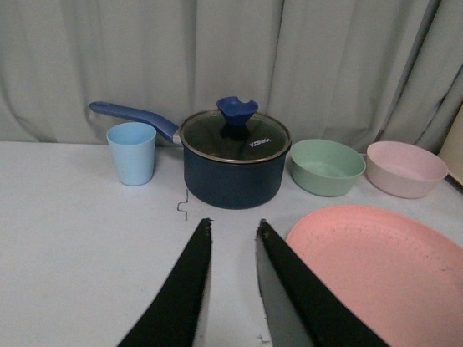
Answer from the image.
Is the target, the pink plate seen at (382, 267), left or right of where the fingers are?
The pink plate seen at (382, 267)? right.

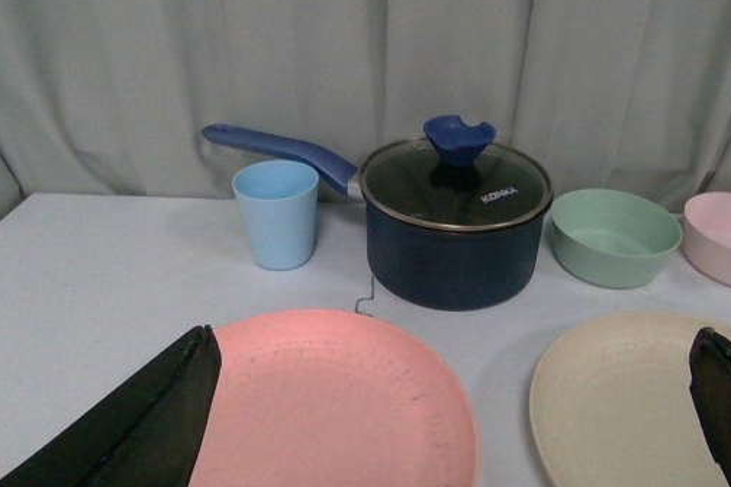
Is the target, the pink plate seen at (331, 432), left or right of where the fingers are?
The pink plate seen at (331, 432)? left.

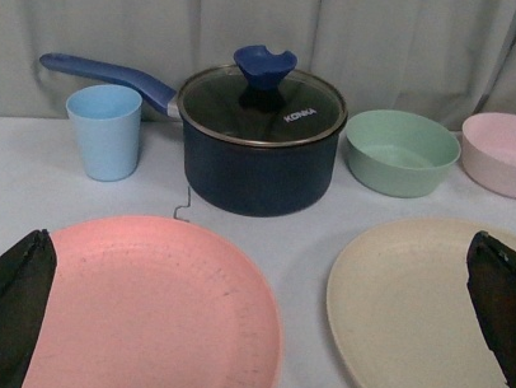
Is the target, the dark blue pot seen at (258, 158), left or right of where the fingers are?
The dark blue pot seen at (258, 158)? right.

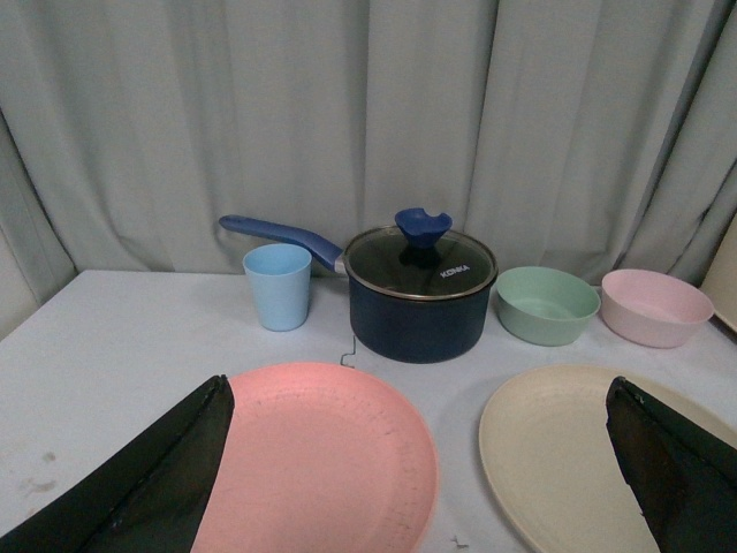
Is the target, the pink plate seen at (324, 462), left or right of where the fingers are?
The pink plate seen at (324, 462)? left.

